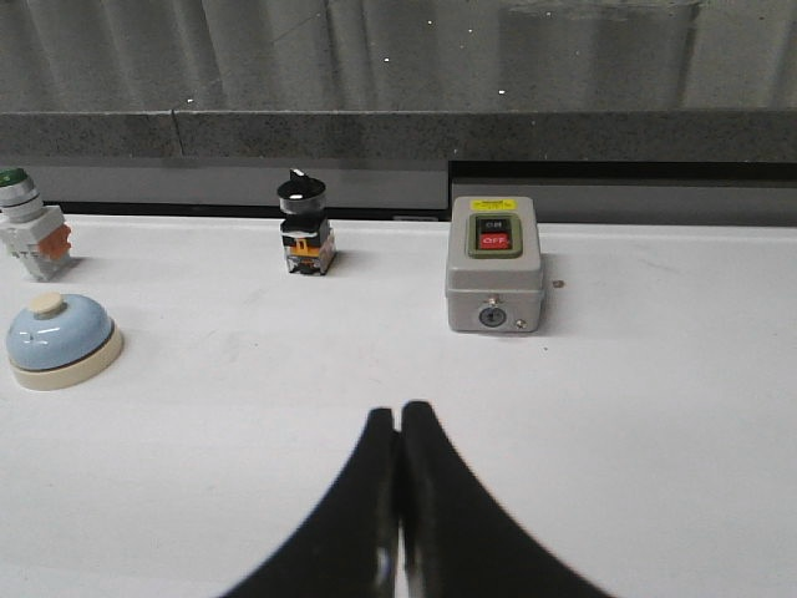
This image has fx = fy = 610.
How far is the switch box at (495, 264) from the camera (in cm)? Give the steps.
Real size: about 5.5 cm
Edge pixels: (447, 264), (541, 264)
Apparent size = 541 - 447 = 94 px
Depth = focal length * real size / apparent size = 610 * 5.5 / 94 = 35.7 cm
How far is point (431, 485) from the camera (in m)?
0.08
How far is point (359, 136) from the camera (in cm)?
48.0
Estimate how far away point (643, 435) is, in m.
0.31
